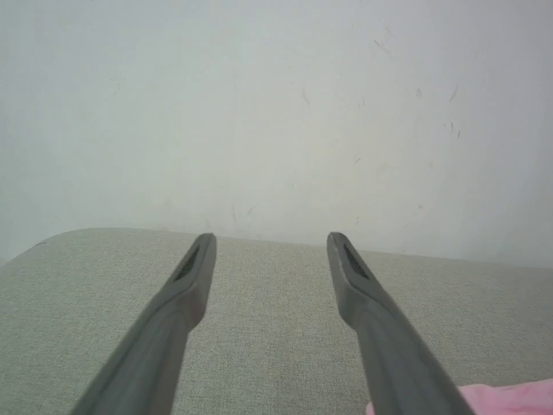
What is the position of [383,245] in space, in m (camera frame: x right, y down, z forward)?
(0.231, 0.083, 0.618)

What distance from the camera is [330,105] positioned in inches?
19.64

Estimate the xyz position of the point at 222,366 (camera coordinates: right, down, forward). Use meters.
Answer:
(-0.046, 0.133, 0.239)

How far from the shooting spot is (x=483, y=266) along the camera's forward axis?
0.437 metres

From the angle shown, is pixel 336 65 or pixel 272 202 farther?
pixel 272 202

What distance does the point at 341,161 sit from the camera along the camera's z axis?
542mm

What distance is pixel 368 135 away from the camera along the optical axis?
519 millimetres

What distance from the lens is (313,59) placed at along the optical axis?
0.468 metres

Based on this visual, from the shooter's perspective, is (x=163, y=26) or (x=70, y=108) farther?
(x=70, y=108)

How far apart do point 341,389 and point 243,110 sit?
44.0cm

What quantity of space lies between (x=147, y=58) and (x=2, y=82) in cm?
28.2

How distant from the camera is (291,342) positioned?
0.869ft

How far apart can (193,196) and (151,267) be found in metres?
0.243

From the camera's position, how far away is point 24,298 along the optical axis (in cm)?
30.2

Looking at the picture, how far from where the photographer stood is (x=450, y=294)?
0.354m

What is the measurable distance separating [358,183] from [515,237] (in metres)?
0.383

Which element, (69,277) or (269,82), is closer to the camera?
(69,277)
